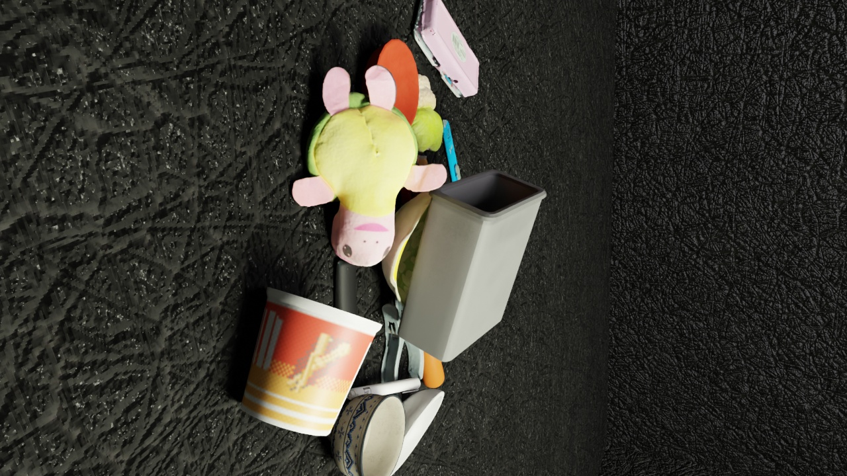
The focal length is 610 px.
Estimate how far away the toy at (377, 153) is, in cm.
71.4
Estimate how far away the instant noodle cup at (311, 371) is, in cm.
62.6
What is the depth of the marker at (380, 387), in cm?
84.9
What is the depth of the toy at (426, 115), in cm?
89.7
